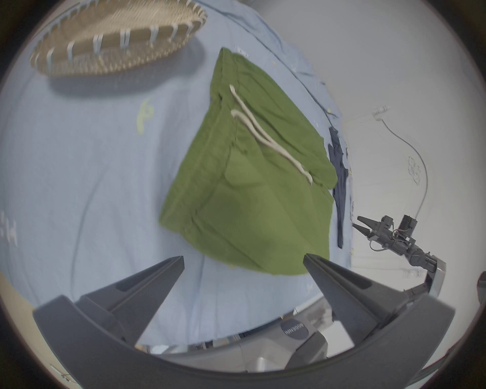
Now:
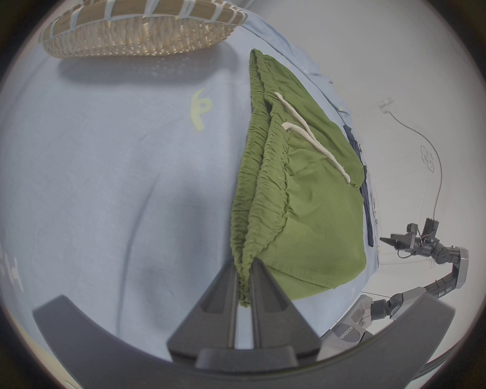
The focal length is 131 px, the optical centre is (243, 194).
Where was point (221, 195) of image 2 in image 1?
[148, 185]
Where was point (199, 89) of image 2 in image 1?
[149, 95]
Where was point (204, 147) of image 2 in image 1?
[141, 147]
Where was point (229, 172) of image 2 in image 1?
[159, 167]
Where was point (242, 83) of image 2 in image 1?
[197, 84]
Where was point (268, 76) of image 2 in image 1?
[225, 76]
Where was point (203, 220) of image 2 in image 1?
[131, 202]
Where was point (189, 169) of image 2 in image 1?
[127, 165]
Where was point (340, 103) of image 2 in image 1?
[329, 105]
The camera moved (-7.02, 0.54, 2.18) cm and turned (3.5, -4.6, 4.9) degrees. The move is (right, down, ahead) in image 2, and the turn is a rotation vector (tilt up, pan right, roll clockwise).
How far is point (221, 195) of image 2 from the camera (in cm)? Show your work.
In image 1: (148, 185)
Lens distortion: too large to triangulate
Depth by eye ~ 10.1 cm
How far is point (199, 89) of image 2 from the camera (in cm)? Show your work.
In image 1: (149, 95)
Lens distortion: too large to triangulate
Depth by eye ~ 11.1 cm
